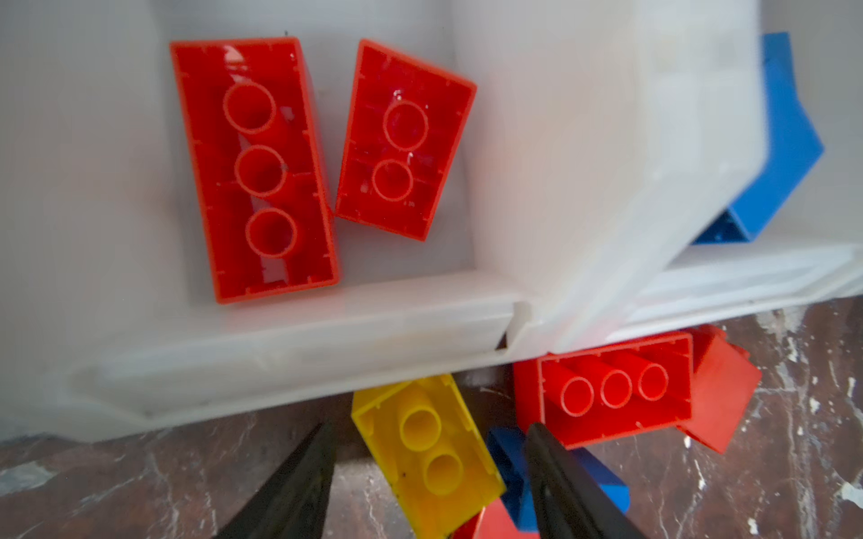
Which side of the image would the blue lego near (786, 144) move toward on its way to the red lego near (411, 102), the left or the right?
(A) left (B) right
A
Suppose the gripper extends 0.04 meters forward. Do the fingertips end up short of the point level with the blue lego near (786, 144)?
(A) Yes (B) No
B
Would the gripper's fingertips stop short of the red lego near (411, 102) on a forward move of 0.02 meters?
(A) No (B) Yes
B
